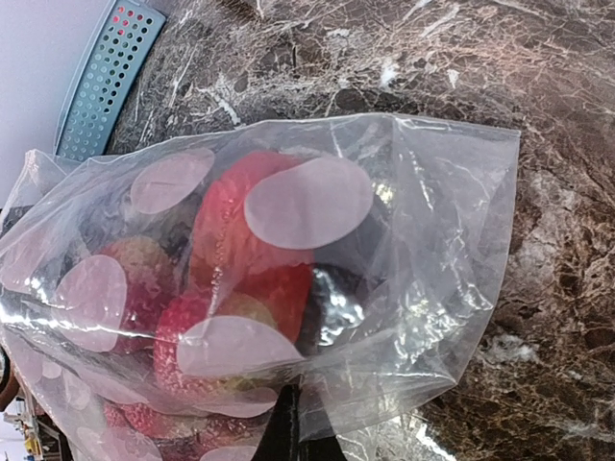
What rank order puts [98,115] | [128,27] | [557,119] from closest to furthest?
[557,119], [128,27], [98,115]

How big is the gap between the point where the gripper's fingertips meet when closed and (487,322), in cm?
6.5

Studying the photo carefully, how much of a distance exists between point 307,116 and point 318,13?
72 mm

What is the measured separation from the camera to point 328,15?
0.16 meters

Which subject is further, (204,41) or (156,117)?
(156,117)

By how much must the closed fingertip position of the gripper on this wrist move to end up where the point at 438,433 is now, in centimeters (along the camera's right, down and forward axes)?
(5.0, 2.1, 0.2)

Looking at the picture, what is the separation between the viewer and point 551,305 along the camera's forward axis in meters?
0.08

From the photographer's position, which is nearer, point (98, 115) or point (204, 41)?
point (204, 41)

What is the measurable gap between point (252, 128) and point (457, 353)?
0.506ft

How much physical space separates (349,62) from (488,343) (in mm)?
137

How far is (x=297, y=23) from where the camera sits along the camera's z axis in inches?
7.05

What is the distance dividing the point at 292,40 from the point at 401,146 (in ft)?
0.37

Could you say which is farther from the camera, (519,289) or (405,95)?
(405,95)

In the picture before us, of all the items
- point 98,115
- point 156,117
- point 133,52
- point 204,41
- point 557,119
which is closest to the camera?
point 557,119

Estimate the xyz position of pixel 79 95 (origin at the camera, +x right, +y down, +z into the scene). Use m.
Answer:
(-0.316, -0.194, 0.372)

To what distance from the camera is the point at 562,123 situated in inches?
3.20

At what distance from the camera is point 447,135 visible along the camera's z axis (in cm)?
10.8

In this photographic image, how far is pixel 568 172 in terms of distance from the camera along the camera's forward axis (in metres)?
0.08

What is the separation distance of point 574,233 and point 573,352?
0.121 ft

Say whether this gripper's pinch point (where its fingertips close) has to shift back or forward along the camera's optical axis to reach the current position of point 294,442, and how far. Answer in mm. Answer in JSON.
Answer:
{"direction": "back", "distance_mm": 28}

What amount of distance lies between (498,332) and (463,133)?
0.07 m

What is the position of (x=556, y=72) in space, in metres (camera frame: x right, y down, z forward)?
(0.091, -0.056, 0.082)

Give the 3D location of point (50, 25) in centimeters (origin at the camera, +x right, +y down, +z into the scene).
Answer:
(-56.5, -46.7, 49.6)

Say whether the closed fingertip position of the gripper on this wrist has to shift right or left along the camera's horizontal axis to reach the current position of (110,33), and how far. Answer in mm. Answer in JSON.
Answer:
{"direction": "left", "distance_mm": 256}

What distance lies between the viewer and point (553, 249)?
0.267 ft

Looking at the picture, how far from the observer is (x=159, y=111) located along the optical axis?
0.31 metres

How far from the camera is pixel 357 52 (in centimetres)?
14.4
